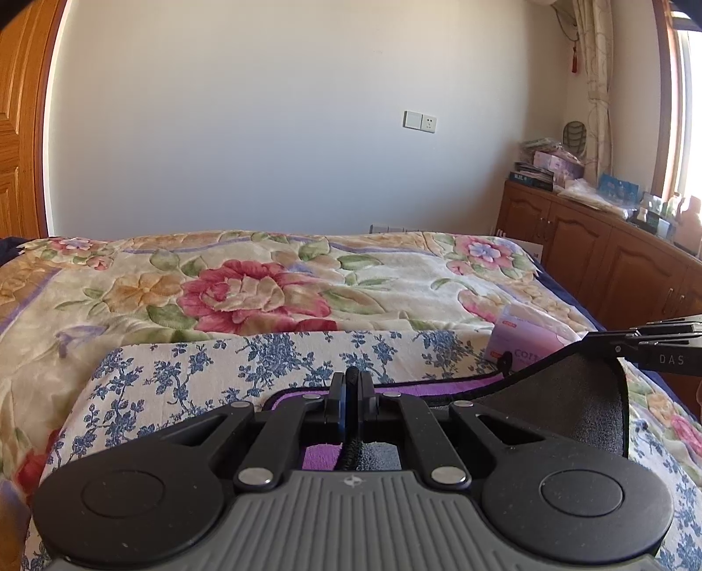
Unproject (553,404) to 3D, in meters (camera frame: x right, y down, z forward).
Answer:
(0.145, 0.073, 0.198)

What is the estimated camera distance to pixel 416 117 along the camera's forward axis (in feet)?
4.472

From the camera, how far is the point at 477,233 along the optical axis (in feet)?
5.654

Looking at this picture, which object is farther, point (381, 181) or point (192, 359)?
point (381, 181)

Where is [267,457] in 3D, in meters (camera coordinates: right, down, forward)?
(-0.019, 0.034, 0.065)

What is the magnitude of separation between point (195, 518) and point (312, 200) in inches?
59.34

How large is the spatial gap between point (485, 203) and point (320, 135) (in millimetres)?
956

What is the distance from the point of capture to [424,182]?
1.527 m

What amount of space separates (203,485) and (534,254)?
65.30 inches

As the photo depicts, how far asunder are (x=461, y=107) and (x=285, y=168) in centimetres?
93.6

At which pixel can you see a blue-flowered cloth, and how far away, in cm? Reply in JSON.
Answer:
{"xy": [220, 365], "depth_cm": 34.0}

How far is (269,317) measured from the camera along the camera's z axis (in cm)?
46.6

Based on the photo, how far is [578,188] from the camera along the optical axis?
3.801 ft

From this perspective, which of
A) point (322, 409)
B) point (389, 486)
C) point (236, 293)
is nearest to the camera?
point (389, 486)

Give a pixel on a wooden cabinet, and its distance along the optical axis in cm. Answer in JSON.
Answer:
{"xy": [592, 255], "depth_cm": 108.3}

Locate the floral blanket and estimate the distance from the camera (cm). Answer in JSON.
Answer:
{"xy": [272, 286], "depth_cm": 56.9}

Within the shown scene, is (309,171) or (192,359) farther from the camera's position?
(309,171)

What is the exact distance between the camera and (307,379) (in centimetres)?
34.3

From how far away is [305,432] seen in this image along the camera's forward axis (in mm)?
91

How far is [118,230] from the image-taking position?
1.261m
